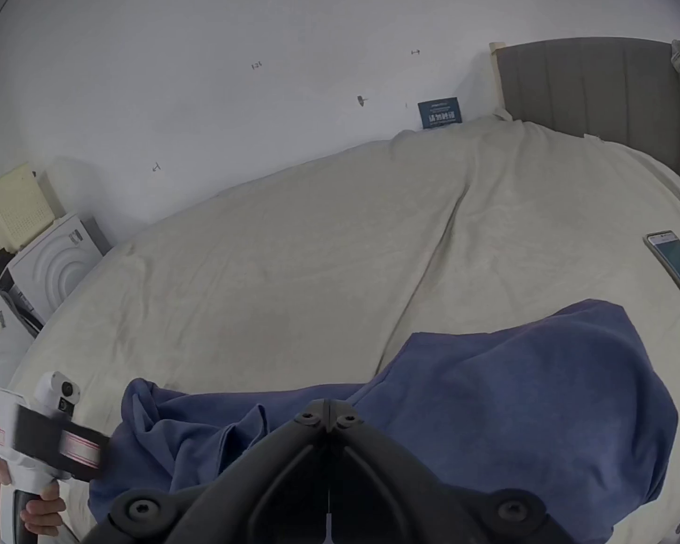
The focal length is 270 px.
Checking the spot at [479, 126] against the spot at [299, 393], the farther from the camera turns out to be the spot at [479, 126].
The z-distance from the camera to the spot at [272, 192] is 71.4 centimeters.
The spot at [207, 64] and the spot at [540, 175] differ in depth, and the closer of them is the spot at [540, 175].
